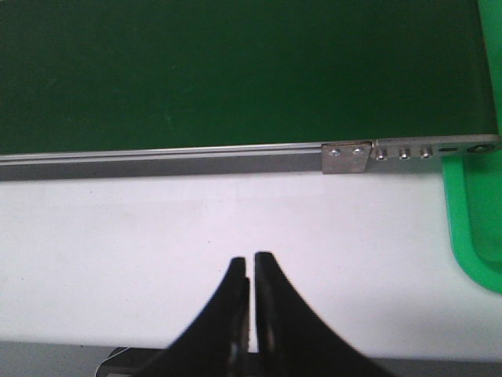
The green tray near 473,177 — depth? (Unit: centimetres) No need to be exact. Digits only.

30

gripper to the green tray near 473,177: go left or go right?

right

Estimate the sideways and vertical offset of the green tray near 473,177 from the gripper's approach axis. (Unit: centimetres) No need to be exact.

right 17 / down 3

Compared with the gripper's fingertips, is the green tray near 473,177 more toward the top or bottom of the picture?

top

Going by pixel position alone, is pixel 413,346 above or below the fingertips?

below

